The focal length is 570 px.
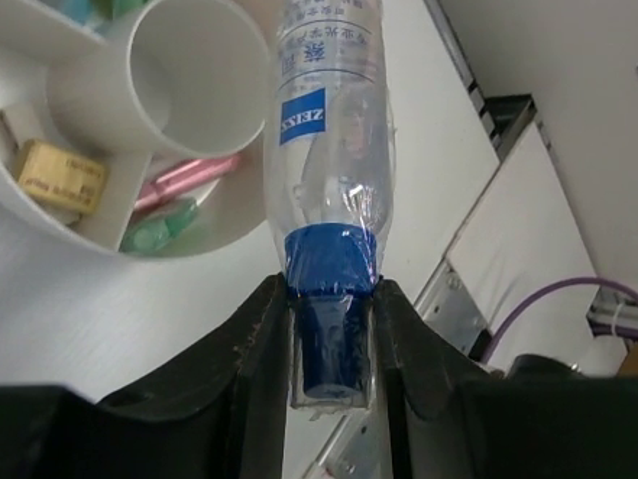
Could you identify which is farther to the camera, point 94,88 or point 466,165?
point 466,165

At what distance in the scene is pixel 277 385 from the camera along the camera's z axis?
0.379ft

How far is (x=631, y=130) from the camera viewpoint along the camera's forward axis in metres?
0.529

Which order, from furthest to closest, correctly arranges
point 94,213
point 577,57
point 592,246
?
1. point 592,246
2. point 577,57
3. point 94,213

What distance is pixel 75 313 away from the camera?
30.8 centimetres

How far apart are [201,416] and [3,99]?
0.240 metres

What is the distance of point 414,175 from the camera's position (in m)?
0.474

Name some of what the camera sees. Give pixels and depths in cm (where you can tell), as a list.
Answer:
- pink pen (187,178): 28.6 cm
- clear plastic bottle (330,115)
- beige eraser (60,178): 24.1 cm

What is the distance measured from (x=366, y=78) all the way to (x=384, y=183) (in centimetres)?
2.9

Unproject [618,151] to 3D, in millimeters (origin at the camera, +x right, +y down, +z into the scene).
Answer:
(307, -90, 556)

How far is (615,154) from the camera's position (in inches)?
22.06

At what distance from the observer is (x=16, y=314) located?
0.950ft

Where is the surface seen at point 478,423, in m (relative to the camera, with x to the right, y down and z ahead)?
(0.011, 0.012, 0.038)

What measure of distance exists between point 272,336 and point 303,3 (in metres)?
0.101

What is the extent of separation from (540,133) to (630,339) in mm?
301

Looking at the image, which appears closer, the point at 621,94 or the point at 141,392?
the point at 141,392

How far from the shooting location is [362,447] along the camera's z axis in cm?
44.8

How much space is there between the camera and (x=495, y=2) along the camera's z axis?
506 millimetres
